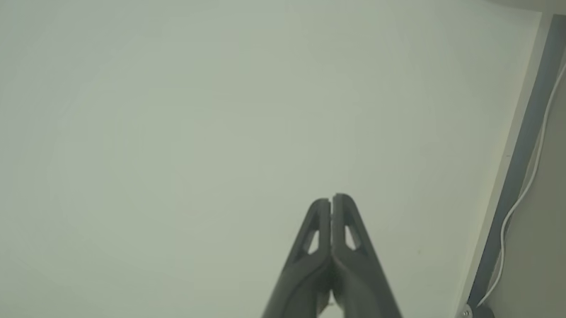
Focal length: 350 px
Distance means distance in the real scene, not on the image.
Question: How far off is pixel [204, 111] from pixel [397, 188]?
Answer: about 43.2 cm

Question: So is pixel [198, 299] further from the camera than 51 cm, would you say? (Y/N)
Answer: Y

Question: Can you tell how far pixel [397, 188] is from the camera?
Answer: about 74.4 cm

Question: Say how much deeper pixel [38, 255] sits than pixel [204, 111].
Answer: about 14.9 cm

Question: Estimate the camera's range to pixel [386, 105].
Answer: about 66.7 cm

